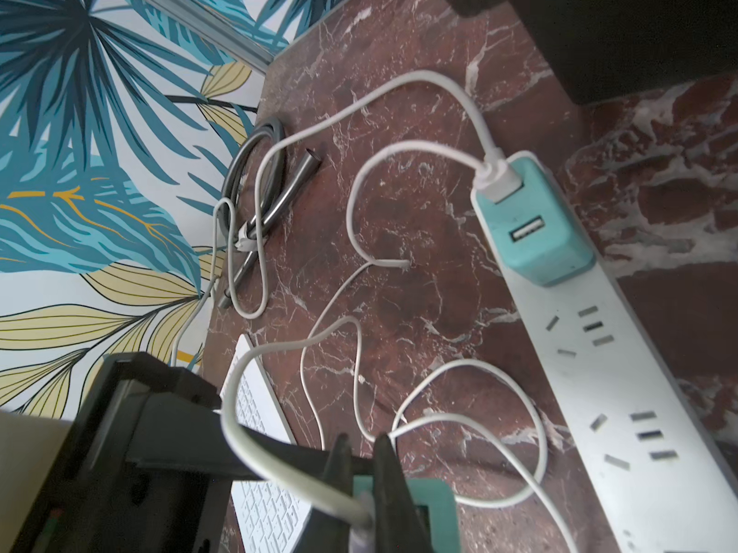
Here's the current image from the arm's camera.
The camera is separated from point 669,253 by 5.7in.
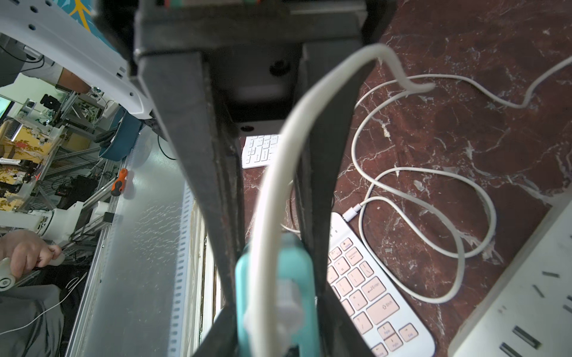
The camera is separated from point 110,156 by 30.7in.
